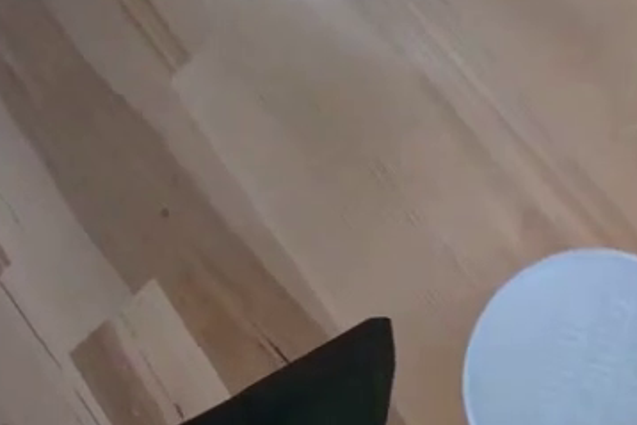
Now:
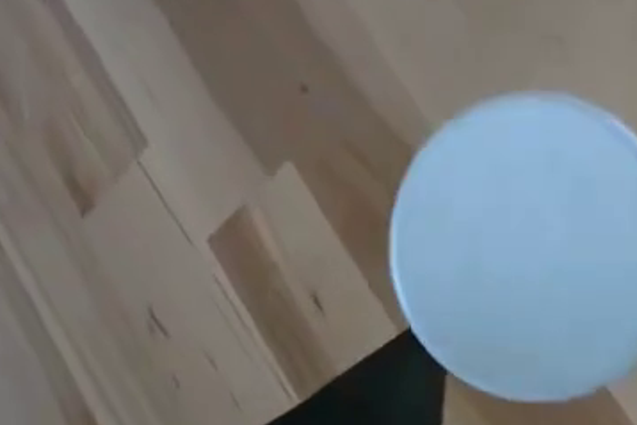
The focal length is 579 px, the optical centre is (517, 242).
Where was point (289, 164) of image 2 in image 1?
[153, 282]
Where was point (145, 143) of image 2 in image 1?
[6, 262]
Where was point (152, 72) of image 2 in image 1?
[16, 196]
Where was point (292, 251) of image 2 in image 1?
[155, 362]
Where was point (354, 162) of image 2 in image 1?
[213, 279]
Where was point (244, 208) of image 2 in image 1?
[108, 324]
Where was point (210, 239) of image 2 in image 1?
[73, 353]
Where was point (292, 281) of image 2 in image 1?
[155, 391]
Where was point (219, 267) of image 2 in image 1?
[82, 381]
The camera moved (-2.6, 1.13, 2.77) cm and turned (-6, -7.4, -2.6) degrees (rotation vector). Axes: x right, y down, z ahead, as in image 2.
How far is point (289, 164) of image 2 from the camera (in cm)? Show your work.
Match in image 1: (153, 282)
Lens distortion: small
Without the rotation = (153, 282) rotated by (6, 7.4, 2.6) degrees = (250, 207)
Parallax in y = 207 - 164 = 43 px
Pixels from centre = 207 - 242 = -35 px
Depth = (focal length · move down - pixels from centre · move ahead) / parallax = (579 · 1.13 - (-35) · 2.77) / 43 = (654.27 - (-96.95)) / 43 = 751.22 / 43 = 17.5 cm
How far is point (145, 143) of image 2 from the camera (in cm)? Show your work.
Match in image 1: (6, 262)
Lens distortion: too large to triangulate
Depth ≈ 19.6 cm
